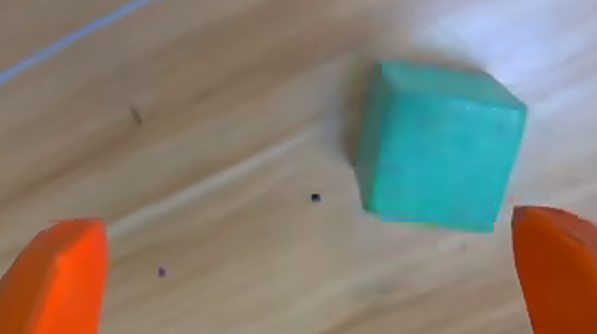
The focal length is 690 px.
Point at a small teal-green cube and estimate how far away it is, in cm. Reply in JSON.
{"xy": [442, 128], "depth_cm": 20.2}
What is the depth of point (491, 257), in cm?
26.2
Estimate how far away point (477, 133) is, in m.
0.202
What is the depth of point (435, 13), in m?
0.229
